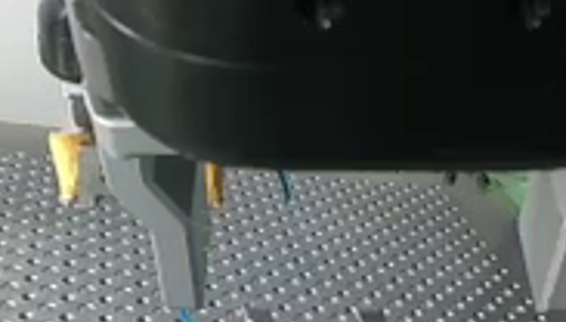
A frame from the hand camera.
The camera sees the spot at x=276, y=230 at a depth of 625 millimetres.
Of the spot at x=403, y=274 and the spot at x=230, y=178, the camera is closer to the spot at x=403, y=274.
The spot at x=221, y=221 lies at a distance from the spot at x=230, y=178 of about 76 millimetres.
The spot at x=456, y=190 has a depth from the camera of 746 millimetres.
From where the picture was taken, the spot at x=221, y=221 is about 626 millimetres away.
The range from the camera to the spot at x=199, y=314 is 508 millimetres.
